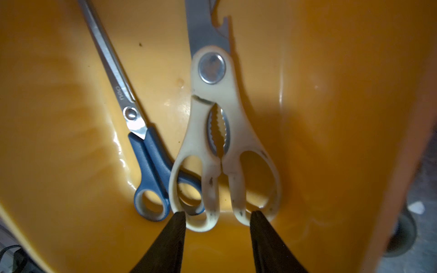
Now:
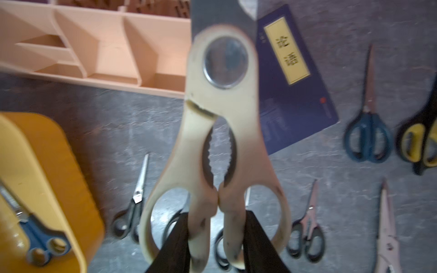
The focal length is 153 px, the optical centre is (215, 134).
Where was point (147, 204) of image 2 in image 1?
moved
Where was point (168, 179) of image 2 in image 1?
moved
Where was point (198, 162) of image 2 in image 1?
moved
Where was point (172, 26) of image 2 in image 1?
out of view
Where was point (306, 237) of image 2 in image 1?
out of view
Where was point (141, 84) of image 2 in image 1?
out of view
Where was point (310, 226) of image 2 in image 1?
out of view
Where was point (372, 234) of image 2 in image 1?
out of view
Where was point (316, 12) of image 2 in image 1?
out of view
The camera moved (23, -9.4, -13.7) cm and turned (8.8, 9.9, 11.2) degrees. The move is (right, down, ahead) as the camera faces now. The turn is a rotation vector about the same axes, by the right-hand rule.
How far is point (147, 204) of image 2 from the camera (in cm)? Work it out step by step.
Match in image 1: it moved, so can't triangulate
Depth ≈ 7.5 cm
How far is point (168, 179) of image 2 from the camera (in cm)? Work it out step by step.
Match in image 1: it moved, so can't triangulate
Depth ≈ 7.1 cm
